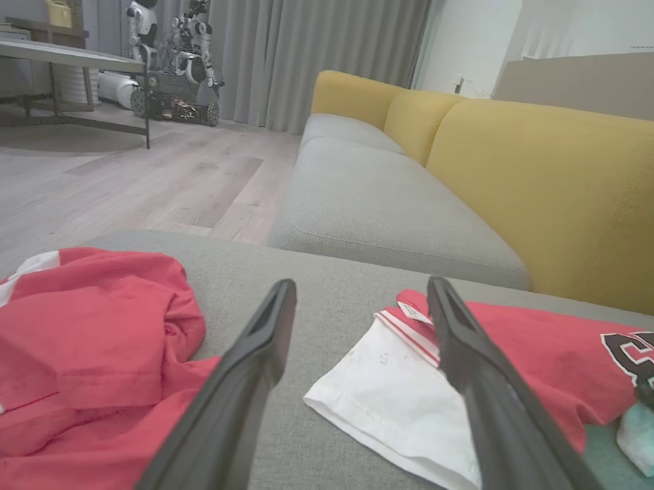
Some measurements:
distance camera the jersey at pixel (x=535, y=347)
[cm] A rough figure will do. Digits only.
27
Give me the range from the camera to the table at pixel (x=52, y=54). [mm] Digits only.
1522
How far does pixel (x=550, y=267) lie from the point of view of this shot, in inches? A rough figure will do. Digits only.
27
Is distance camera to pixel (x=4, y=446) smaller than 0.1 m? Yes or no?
No.
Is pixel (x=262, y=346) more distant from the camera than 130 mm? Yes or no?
No.
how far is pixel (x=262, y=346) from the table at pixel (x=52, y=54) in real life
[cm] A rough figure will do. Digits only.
205
